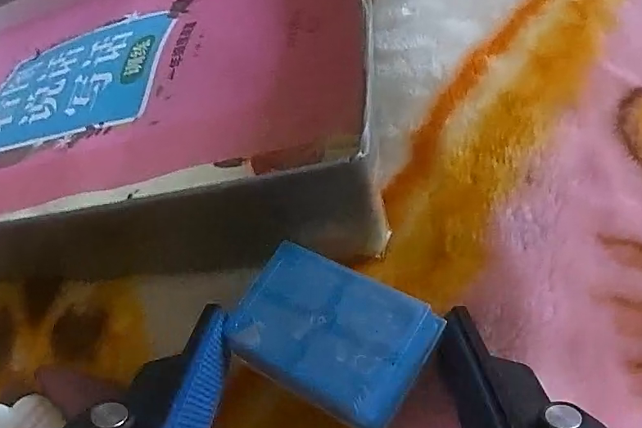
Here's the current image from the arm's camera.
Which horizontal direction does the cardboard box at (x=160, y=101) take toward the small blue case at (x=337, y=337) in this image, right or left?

Right

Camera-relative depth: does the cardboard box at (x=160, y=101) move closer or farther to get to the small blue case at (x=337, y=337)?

Closer

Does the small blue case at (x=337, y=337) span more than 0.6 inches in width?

Yes

